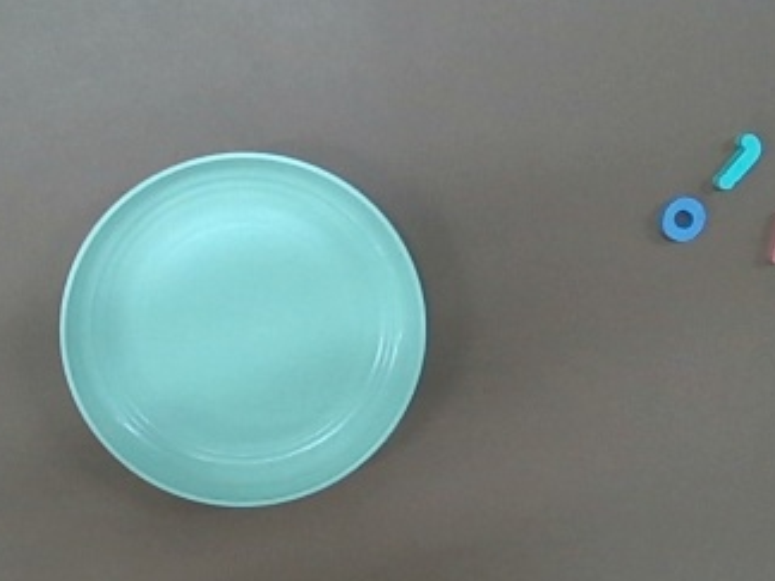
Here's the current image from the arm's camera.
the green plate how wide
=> around 19.7 centimetres
